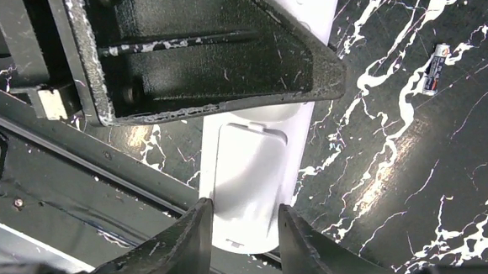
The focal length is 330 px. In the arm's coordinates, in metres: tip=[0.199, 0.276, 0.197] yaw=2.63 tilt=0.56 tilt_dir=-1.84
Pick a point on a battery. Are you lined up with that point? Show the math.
Battery: at (432, 76)
Spot straight below the gripper: (242, 213)
Error right in the picture ≈ 0.138 m
Error up in the picture ≈ 0.051 m
Picture right, in the arm's axes = (cos(yaw), sin(yaw)) = (cos(2.63), sin(2.63)) = (-0.872, 0.490)
Picture up, in the arm's axes = (-sin(yaw), cos(yaw)) = (-0.490, -0.872)
Move = error right × picture right + error up × picture up = 0.138 × (-0.872, 0.490) + 0.051 × (-0.490, -0.872) = (-0.145, 0.023) m
New position = tip + move = (0.199, 0.276) + (-0.145, 0.023) = (0.054, 0.299) m
Distance to move = √((-0.145)² + 0.023²) = 0.147 m
Lined up (within 0.02 m)? 0.147 ≥ 0.02, so no
